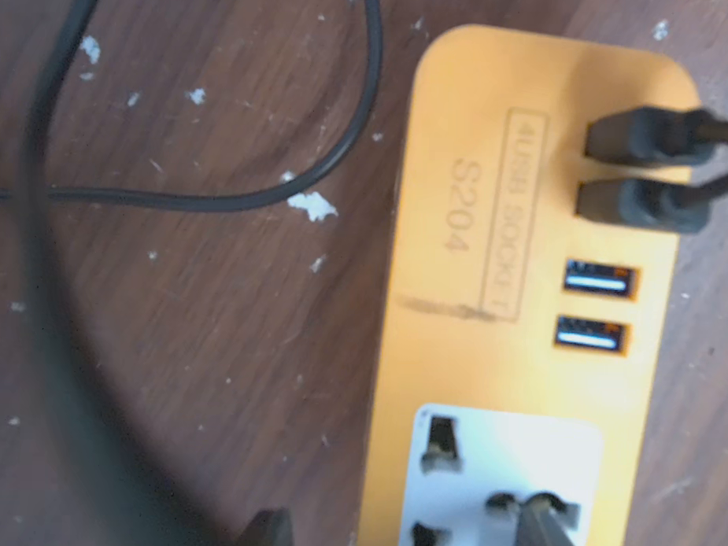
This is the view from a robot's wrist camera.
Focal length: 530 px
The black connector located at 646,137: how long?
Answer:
About 17 mm.
